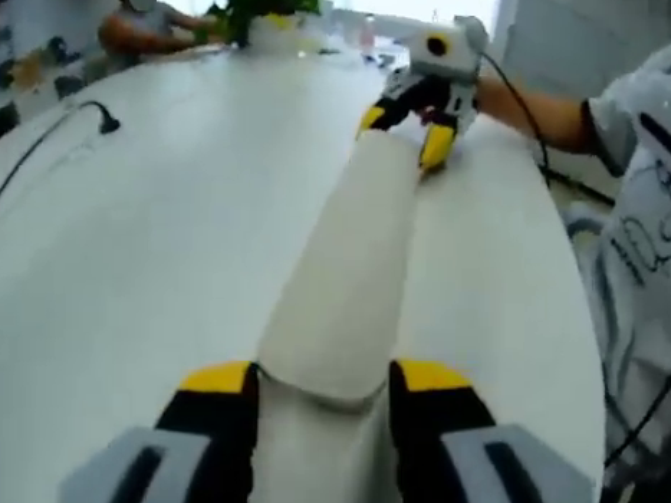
Q1. Let me know the depth of the white table located at (117, 263).
A1. Depth: 17.0 cm.

Q2. Which sits closer to the camera, the spot at (265, 157) or the spot at (174, 237), in this frame?
A2. The spot at (174, 237) is nearer.

Q3. Between the spot at (186, 360) and the spot at (229, 141), which is nearer the lens?
A3. The nearer one is the spot at (186, 360).

Q4. Which has the larger depth value, the spot at (417, 299) or the spot at (496, 160)?
A4. I'd go with the spot at (496, 160).

Q5. What's the z-distance of the spot at (121, 207) from the camera?
A5. Estimated at 21.2 cm.

